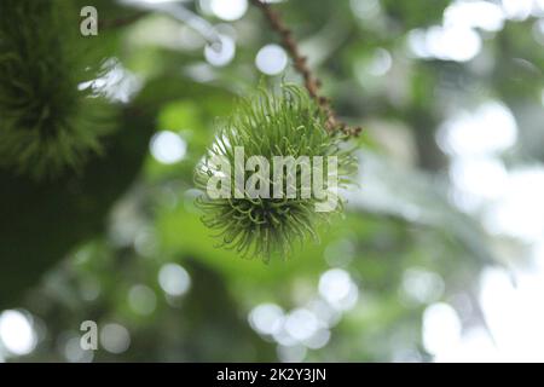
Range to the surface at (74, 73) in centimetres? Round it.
42
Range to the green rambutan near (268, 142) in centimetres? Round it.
36
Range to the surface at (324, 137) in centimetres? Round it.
36
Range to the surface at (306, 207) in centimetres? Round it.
37
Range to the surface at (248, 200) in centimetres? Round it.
36
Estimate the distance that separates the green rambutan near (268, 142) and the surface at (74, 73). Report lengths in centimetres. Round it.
10
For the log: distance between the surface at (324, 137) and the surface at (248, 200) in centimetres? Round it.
3
